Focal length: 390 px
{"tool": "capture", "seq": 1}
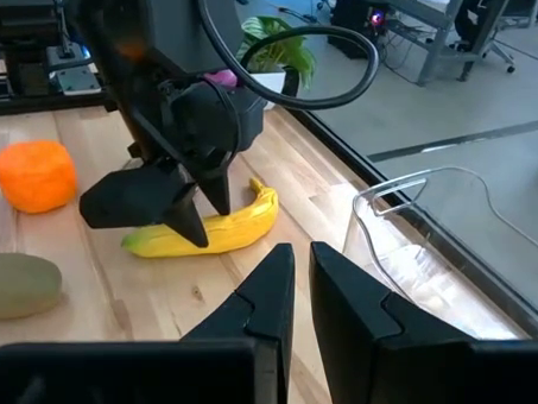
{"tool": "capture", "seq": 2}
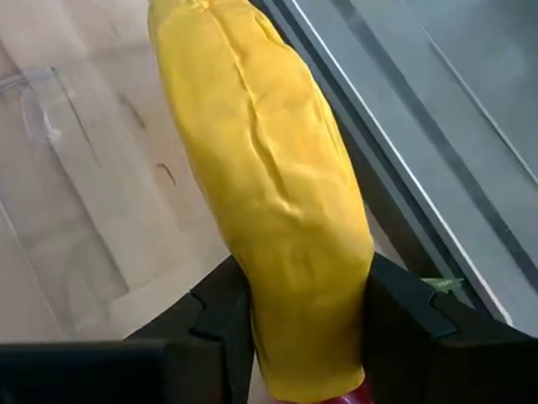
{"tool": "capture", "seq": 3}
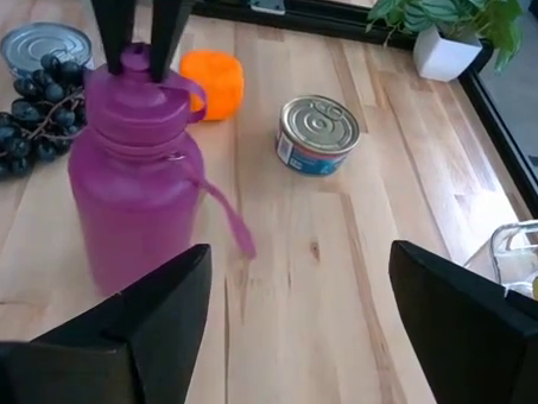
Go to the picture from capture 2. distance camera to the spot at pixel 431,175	139 centimeters
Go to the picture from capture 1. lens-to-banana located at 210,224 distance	38 centimeters
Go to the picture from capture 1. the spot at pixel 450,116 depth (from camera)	282 centimeters
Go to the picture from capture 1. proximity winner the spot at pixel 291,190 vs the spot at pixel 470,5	the spot at pixel 291,190
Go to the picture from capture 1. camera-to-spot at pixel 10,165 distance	37 centimeters
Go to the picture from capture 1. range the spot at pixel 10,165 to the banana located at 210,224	20 centimeters
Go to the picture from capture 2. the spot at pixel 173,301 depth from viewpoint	16 centimeters
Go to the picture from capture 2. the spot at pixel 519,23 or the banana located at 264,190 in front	the banana located at 264,190
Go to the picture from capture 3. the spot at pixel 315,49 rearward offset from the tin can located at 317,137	17 centimeters
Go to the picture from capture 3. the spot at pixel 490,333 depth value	7 centimeters
